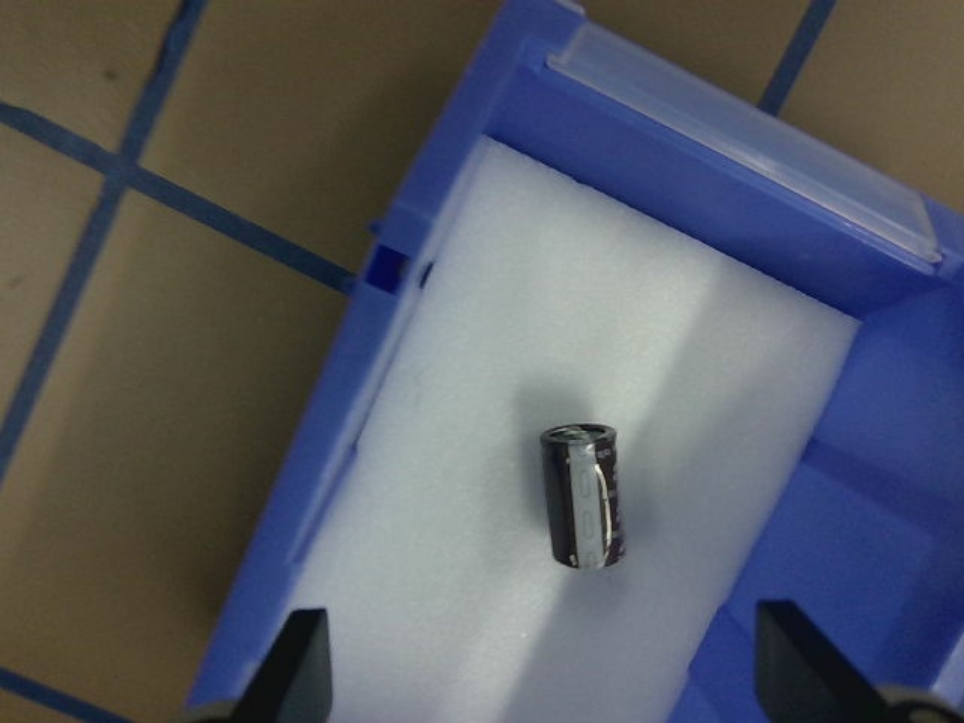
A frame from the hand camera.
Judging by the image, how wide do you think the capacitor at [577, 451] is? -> 2.9 centimeters
